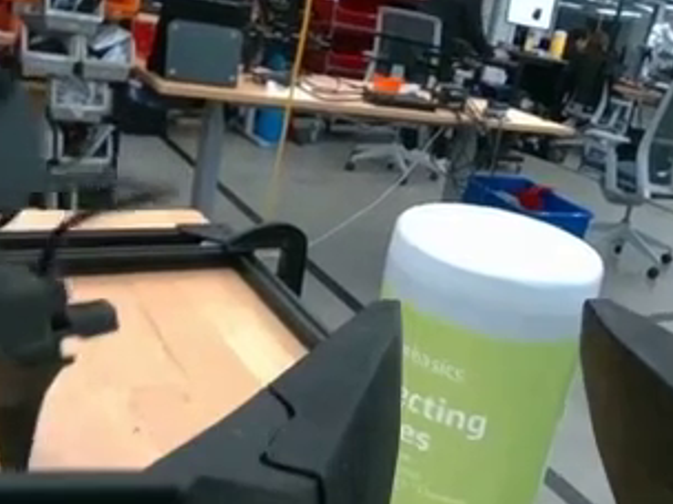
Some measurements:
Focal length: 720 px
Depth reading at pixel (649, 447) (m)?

0.08 m.

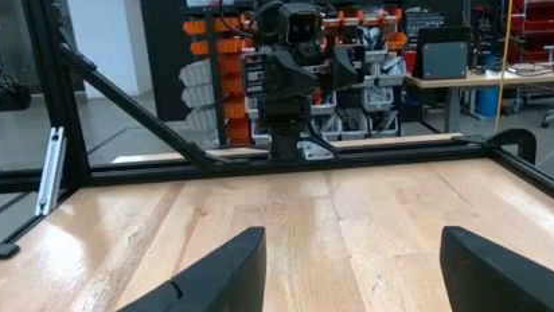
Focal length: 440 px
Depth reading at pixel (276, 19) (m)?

0.63 m.

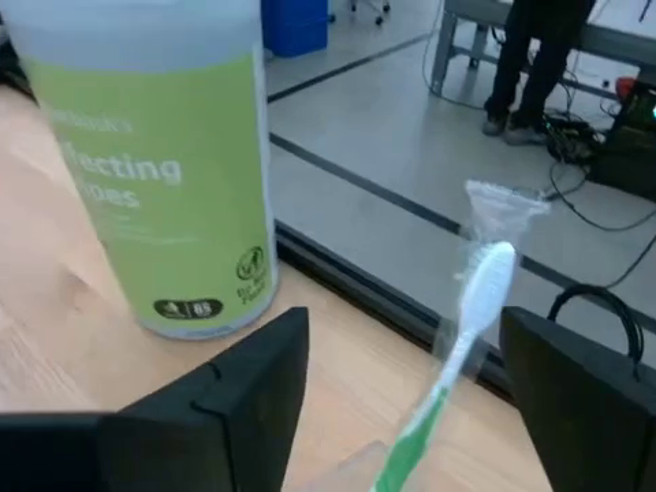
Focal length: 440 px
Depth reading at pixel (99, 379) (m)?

0.28 m.

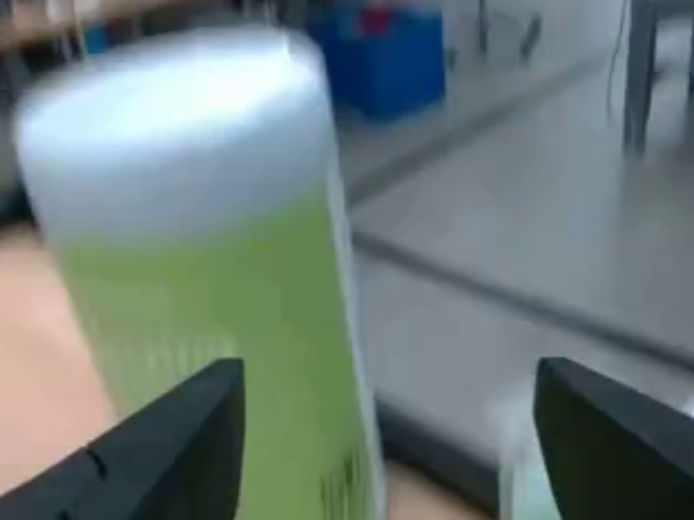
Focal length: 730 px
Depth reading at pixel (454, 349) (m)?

1.75 m.

